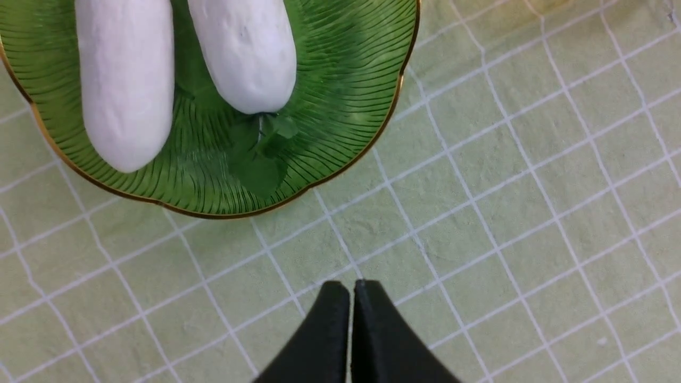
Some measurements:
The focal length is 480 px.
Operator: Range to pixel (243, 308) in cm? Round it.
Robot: about 33 centimeters
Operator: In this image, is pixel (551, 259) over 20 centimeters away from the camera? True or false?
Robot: true
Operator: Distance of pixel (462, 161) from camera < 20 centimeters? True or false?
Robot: false
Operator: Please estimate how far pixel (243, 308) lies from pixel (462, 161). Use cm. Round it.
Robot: about 18 centimeters
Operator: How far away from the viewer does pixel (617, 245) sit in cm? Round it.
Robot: about 35 centimeters
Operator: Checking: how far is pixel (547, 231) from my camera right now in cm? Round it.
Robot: about 35 centimeters
